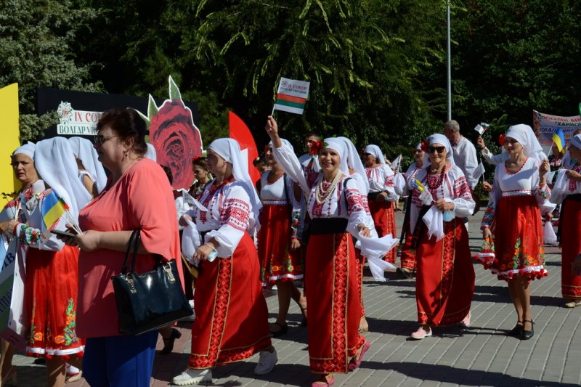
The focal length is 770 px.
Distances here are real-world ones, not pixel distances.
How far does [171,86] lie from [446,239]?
5246mm

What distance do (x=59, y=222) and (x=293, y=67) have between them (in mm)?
15984

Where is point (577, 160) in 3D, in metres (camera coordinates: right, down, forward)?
(3.24, -0.37, 8.62)

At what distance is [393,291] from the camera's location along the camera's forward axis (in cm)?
1030

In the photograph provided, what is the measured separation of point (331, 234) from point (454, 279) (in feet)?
6.90

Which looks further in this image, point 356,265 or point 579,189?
point 579,189

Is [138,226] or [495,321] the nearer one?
[138,226]

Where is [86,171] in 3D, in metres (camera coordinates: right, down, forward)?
(-1.67, -0.18, 6.27)

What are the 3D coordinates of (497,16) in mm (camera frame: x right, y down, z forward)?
(8869, -7606, 32844)

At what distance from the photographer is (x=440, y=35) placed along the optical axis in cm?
2738

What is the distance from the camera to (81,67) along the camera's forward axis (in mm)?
22219

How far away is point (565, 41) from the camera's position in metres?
31.2

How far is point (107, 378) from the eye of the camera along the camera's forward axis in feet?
12.2

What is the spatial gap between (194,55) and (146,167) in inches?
728

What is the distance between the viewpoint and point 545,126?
15852mm

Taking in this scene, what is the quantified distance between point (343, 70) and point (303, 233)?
16.0 meters

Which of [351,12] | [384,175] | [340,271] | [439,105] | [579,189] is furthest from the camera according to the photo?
[439,105]

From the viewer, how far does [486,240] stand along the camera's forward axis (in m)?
8.29

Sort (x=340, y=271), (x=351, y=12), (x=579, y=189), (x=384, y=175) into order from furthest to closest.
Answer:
(x=351, y=12) > (x=384, y=175) > (x=579, y=189) > (x=340, y=271)

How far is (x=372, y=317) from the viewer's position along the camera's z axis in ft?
27.8

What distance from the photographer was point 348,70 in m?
21.8

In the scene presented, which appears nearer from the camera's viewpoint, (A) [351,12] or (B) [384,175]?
(B) [384,175]

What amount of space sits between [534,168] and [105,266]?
510 cm
